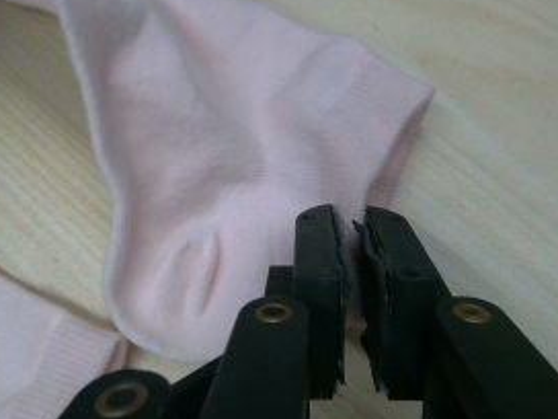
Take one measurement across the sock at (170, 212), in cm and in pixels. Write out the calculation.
Actual span ~ 8.7 cm
Edges: (125, 333), (249, 3)
Span in pixels = sqrt((249 - 125)**2 + (333 - 3)**2) = 353 px
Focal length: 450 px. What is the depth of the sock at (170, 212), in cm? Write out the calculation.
Distance = focal length * actual span / span in pixels = 450 * 8.7 / 353 = 11.1 cm
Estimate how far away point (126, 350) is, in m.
0.096
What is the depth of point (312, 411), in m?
0.107
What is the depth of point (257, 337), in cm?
6.4
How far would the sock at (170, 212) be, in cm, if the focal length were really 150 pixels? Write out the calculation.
Distance = focal length * actual span / span in pixels = 150 * 8.7 / 353 = 3.7 cm
